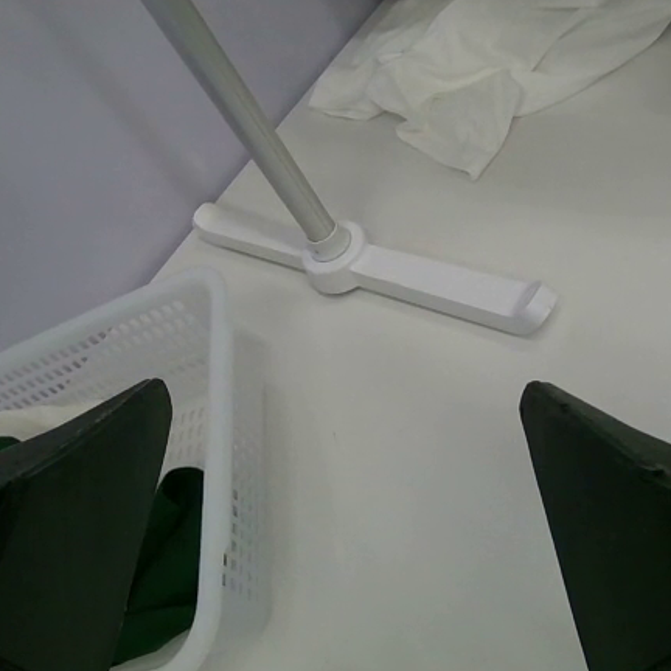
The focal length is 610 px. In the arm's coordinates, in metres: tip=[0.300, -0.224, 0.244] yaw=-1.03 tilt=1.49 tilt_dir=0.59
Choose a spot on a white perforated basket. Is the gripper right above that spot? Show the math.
White perforated basket: pixel (166, 331)
Where the gripper would land: (551, 582)
Gap right in the picture ≈ -0.240 m
Gap up in the picture ≈ 0.184 m
Picture right, in the arm's axes = (cos(yaw), sin(yaw)) = (cos(-1.03), sin(-1.03)) = (0.515, -0.857)
Picture up, in the arm's axes = (-sin(yaw), cos(yaw)) = (0.857, 0.515)
Move = gap right · picture right + gap up · picture up = -0.240 · (0.515, -0.857) + 0.184 · (0.857, 0.515) = (0.034, 0.300) m
New position = tip + move = (0.300, -0.224) + (0.034, 0.300) = (0.334, 0.076) m
Length of the move = √(0.034² + 0.300²) = 0.302 m
Lined up (within 0.02 m)? 0.302 ≥ 0.02, so no
